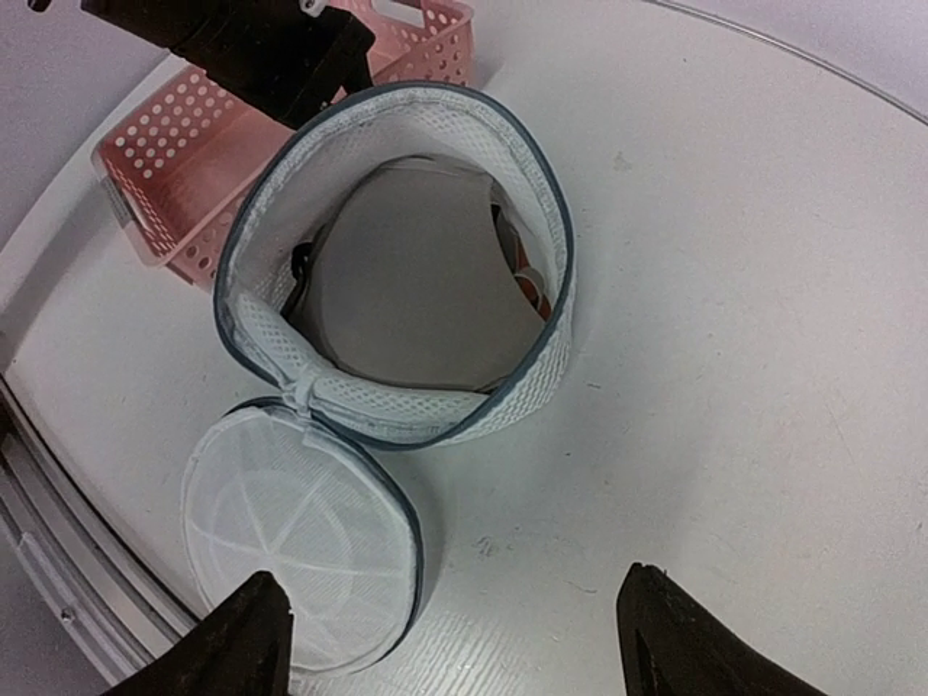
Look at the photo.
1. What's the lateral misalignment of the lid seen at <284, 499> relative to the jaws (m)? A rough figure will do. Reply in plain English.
The arm's lateral step to align the jaws with the lid seen at <284, 499> is 0.09 meters to the left.
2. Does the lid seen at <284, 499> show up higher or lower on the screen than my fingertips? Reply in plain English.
The lid seen at <284, 499> is higher in the frame.
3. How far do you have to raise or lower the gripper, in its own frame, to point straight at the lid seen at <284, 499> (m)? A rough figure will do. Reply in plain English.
For the arm to point straight at the lid seen at <284, 499>, its up/down shift in the tool frame is 0.08 meters down.
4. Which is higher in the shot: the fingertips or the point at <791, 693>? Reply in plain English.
In the shot, the fingertips appear higher than the point at <791, 693>.
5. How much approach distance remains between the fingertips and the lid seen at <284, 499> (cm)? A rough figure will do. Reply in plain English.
The lid seen at <284, 499> lies ahead of the gripper tips, along the gripper axis, by 11 centimeters.
